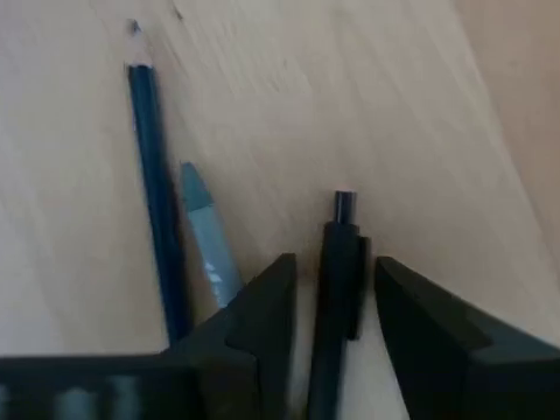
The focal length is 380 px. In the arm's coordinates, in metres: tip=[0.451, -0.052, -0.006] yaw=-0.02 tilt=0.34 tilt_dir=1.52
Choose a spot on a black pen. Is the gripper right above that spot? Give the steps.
Black pen: pixel (337, 263)
Where the gripper would land: (336, 274)
Offset right in the picture ≈ 0.000 m
Offset up in the picture ≈ 0.004 m
Picture right, in the arm's axes = (cos(yaw), sin(yaw)) = (cos(-0.02), sin(-0.02)) = (1.000, -0.020)
Picture up, in the arm's axes = (-sin(yaw), cos(yaw)) = (0.020, 1.000)
Move = offset right * picture right + offset up * picture up = 0.000 * (1.000, -0.020) + 0.004 * (0.020, 1.000) = (0.000, 0.004) m
Target = tip + move = (0.451, -0.052) + (0.000, 0.004) = (0.451, -0.048) m
Distance to move = sqrt(0.000^2 + 0.004^2) = 0.004 m
Lined up (within 0.02 m)? 0.004 < 0.02, so yes
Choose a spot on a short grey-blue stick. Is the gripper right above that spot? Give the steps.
Short grey-blue stick: pixel (204, 239)
Where the gripper would land: (336, 274)
Offset right in the picture ≈ -0.036 m
Offset up in the picture ≈ 0.010 m
Picture right, in the arm's axes = (cos(yaw), sin(yaw)) = (cos(-0.02), sin(-0.02)) = (1.000, -0.020)
Picture up, in the arm's axes = (-sin(yaw), cos(yaw)) = (0.020, 1.000)
Move = offset right * picture right + offset up * picture up = -0.036 * (1.000, -0.020) + 0.010 * (0.020, 1.000) = (-0.036, 0.011) m
Target = tip + move = (0.451, -0.052) + (-0.036, 0.011) = (0.415, -0.041) m
Distance to move = sqrt((-0.036)^2 + 0.011^2) = 0.038 m
Lined up (within 0.02 m)? 0.038 >= 0.02, so no
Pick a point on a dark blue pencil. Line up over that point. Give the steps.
Dark blue pencil: pixel (153, 175)
Where the gripper would land: (336, 274)
Offset right in the picture ≈ -0.051 m
Offset up in the picture ≈ 0.028 m
Picture right, in the arm's axes = (cos(yaw), sin(yaw)) = (cos(-0.02), sin(-0.02)) = (1.000, -0.020)
Picture up, in the arm's axes = (-sin(yaw), cos(yaw)) = (0.020, 1.000)
Move = offset right * picture right + offset up * picture up = -0.051 * (1.000, -0.020) + 0.028 * (0.020, 1.000) = (-0.050, 0.029) m
Target = tip + move = (0.451, -0.052) + (-0.050, 0.029) = (0.401, -0.023) m
Distance to move = sqrt((-0.050)^2 + 0.029^2) = 0.058 m
Lined up before the move (within 0.02 m)? 0.058 >= 0.02, so no
